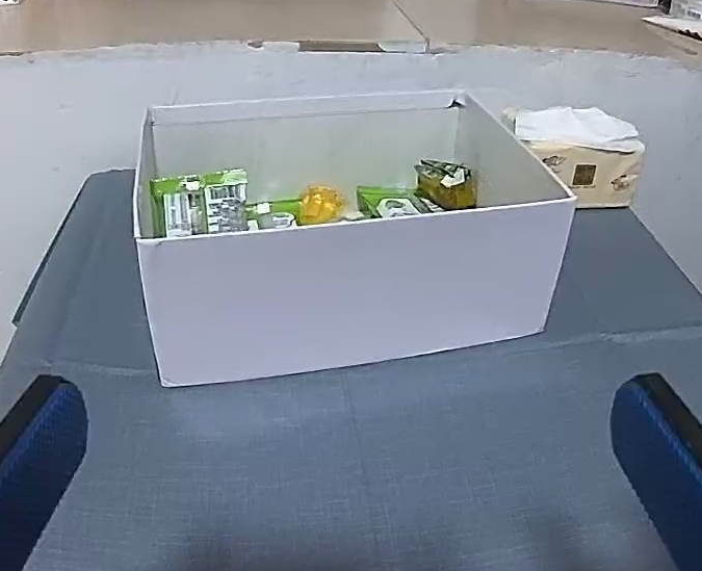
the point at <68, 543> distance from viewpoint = 12.4 in
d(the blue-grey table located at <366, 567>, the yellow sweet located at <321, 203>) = 13.1 in
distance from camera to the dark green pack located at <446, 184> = 21.8 in
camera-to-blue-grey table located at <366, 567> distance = 12.7 in
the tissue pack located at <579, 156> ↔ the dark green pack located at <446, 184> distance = 6.0 in
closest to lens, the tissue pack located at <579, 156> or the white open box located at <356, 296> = The white open box
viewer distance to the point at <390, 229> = 14.9 in
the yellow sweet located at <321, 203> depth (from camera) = 22.3 in
